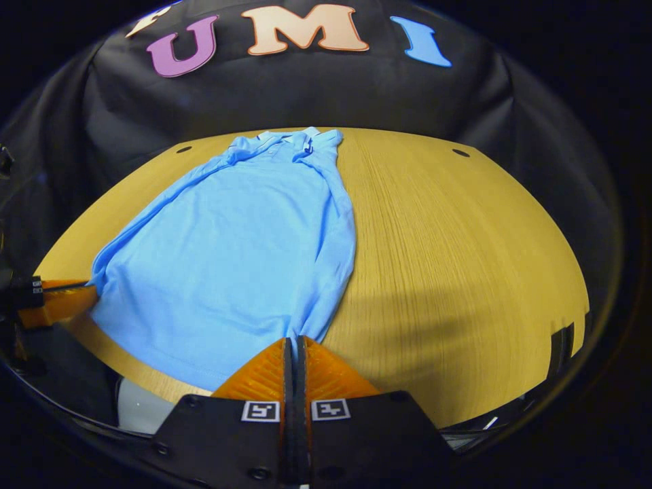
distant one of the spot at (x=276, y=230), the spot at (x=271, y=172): The spot at (x=271, y=172).
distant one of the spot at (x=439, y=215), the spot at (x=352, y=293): The spot at (x=439, y=215).
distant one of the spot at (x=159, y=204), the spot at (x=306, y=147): The spot at (x=306, y=147).
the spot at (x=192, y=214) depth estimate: 251 millimetres.
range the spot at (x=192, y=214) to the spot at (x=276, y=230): 130 millimetres.
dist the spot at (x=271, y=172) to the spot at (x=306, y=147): 119 millimetres.
